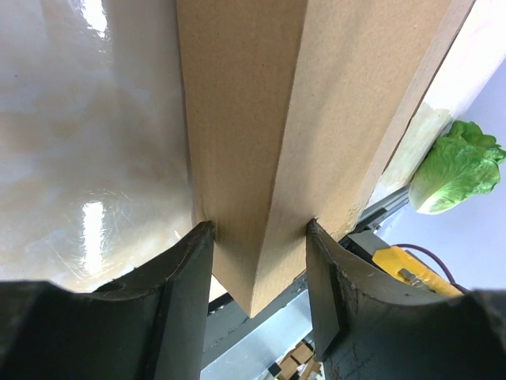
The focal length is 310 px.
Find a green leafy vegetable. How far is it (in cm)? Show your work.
Location: (459, 169)
Edges: (429, 214), (486, 134)
Size in the image = √((486 - 429)² + (214 - 134)²) = 98 px
True size ≈ 16.2 cm
Distance from the camera = focal length × true size / size in the image = 310 × 16.2 / 98 = 51.2 cm
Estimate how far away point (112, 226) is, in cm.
12.8
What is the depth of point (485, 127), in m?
0.585
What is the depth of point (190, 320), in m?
0.097
